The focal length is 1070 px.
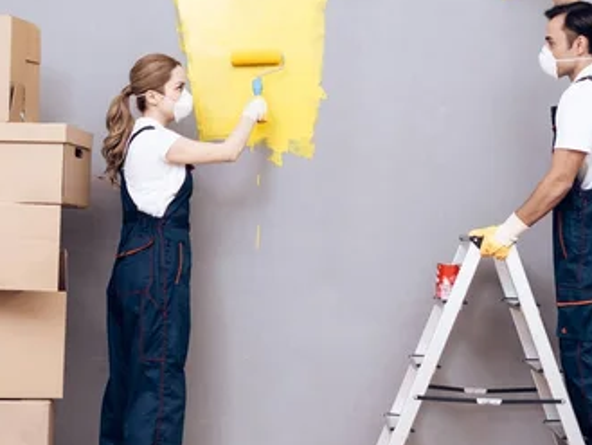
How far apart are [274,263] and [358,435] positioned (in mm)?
523

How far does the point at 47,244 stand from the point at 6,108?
0.37 metres

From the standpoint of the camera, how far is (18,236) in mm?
2501

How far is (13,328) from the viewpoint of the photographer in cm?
261

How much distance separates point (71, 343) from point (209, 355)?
1.30 ft

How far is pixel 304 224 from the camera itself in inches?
118

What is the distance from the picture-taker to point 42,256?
8.22 feet

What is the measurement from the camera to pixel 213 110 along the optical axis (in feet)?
9.77

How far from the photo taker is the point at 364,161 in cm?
299

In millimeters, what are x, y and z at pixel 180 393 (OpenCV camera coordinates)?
(-290, 431, 2695)

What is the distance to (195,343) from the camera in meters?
2.99

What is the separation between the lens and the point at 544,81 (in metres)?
2.98

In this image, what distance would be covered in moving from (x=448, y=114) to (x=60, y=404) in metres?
1.36

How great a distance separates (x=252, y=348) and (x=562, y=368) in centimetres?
82

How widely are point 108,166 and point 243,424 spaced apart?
81 cm

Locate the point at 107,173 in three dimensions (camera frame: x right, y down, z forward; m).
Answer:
(-0.50, -0.13, 2.81)

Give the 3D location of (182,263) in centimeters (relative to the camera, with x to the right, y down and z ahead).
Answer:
(-29, 11, 271)

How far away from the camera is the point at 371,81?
3.00 metres
